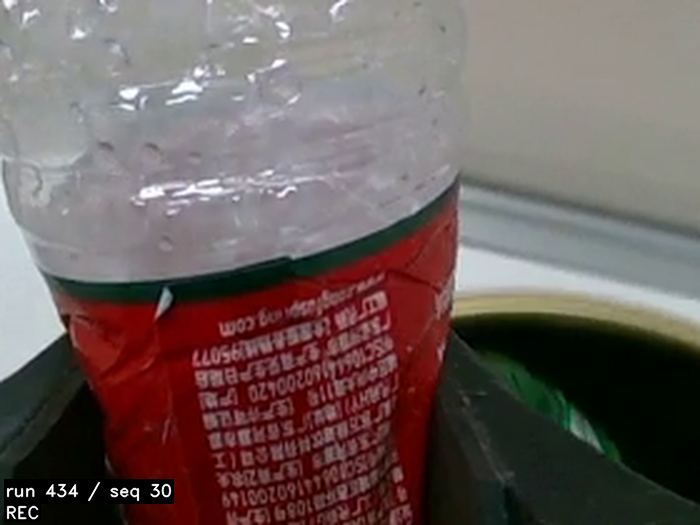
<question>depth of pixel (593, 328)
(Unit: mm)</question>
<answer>Maybe 240 millimetres.</answer>
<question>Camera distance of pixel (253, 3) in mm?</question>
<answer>I'd estimate 112 millimetres.</answer>
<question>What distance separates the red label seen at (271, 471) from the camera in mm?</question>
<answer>The red label seen at (271, 471) sits about 116 millimetres away.</answer>
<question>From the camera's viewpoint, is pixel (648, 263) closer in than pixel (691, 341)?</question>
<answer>Nope</answer>
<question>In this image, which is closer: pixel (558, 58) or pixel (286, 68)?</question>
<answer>Pixel (286, 68).</answer>
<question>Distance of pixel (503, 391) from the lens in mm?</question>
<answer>Roughly 111 millimetres.</answer>
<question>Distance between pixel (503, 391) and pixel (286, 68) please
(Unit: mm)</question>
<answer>I get 44 millimetres.</answer>
